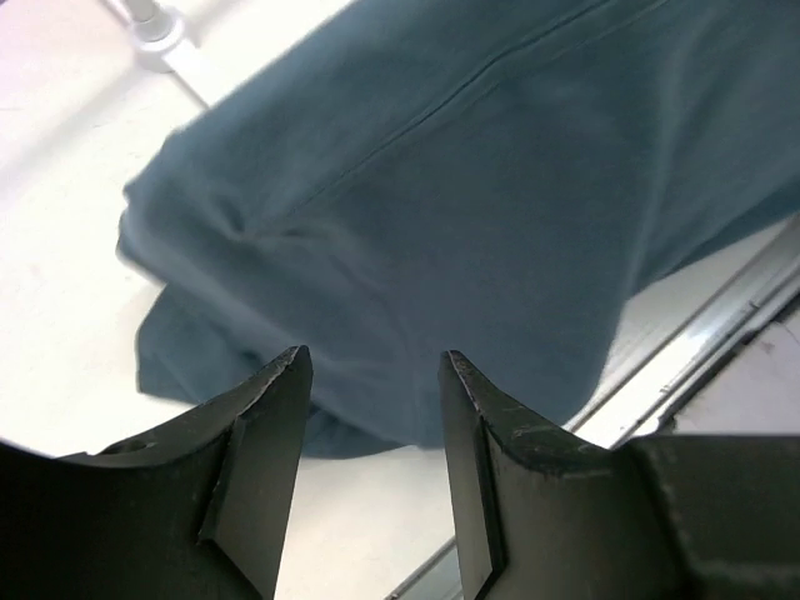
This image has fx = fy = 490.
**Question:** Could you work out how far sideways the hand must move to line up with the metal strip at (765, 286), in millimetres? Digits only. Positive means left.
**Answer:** -300

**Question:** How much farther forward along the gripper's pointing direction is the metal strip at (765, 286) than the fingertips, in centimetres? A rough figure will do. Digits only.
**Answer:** 17

